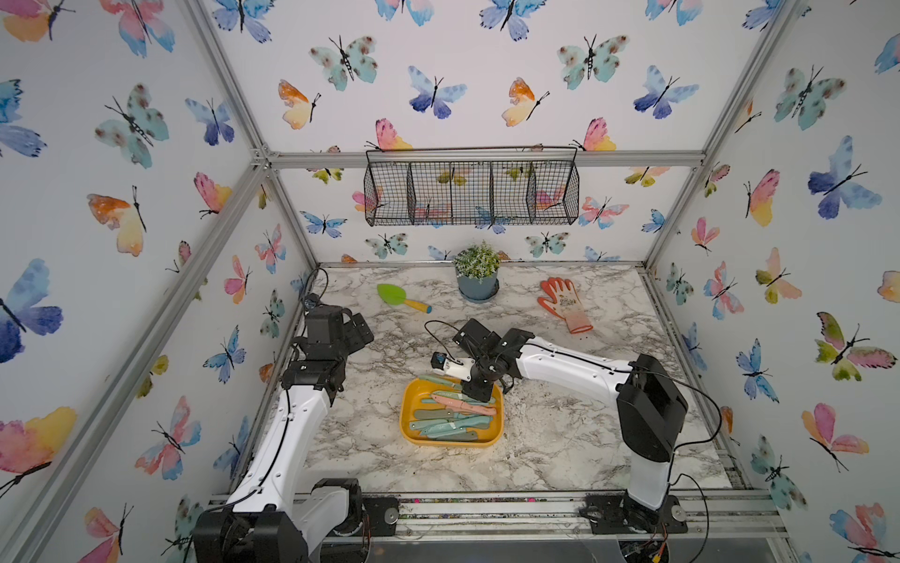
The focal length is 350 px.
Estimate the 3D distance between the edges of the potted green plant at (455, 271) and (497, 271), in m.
0.122
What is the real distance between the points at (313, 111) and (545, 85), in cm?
57.0
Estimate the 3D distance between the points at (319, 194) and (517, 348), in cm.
78.2
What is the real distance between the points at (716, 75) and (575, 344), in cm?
73.1
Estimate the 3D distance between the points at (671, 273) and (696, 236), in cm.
16.2
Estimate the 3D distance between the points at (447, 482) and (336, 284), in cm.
71.4
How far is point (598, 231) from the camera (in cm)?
118.0
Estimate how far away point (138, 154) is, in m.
0.629
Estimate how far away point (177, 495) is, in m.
0.699
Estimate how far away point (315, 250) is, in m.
1.227
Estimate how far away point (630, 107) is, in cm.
88.1
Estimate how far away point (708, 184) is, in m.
0.974
